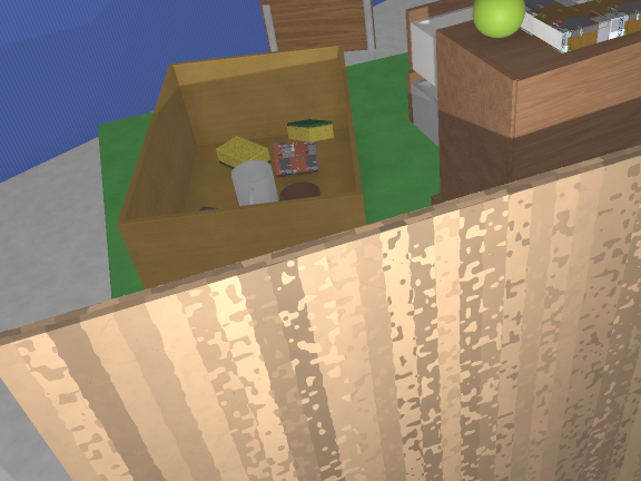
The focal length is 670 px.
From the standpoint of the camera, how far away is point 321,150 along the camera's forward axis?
1622mm

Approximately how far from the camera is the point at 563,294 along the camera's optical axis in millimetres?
875

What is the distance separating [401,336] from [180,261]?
49.0cm

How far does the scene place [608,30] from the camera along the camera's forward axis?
87.9 centimetres

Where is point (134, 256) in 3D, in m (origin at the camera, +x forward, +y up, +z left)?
(1.164, -0.027, 0.311)

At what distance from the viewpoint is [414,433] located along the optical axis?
96.4 centimetres

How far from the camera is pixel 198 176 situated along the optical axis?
160.4 centimetres

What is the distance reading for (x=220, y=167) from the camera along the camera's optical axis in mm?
1621

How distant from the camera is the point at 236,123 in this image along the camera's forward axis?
1.674 m

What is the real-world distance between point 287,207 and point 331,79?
601mm

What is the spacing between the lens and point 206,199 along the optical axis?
60.07 inches

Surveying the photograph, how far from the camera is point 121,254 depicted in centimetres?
142.0

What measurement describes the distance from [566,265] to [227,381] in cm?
44.7

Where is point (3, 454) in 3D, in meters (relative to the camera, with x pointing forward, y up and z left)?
(2.156, -0.654, 0.961)

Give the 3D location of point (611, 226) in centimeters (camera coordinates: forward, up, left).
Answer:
(82.1, 1.8, -36.9)
